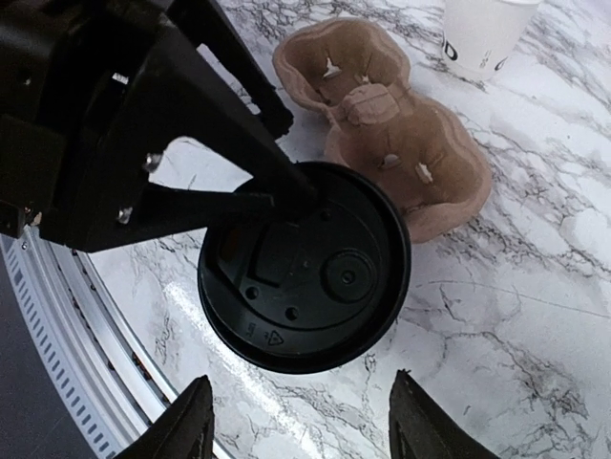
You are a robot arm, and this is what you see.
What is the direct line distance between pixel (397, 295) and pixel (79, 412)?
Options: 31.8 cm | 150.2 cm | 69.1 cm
31.8 cm
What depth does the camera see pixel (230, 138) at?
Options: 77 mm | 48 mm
77 mm
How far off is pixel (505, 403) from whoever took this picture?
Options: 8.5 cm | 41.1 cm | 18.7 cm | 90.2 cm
18.7 cm
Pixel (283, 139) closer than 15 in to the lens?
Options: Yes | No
Yes
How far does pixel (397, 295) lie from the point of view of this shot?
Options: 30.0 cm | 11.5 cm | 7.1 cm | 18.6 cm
11.5 cm
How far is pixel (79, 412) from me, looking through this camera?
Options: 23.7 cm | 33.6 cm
23.7 cm
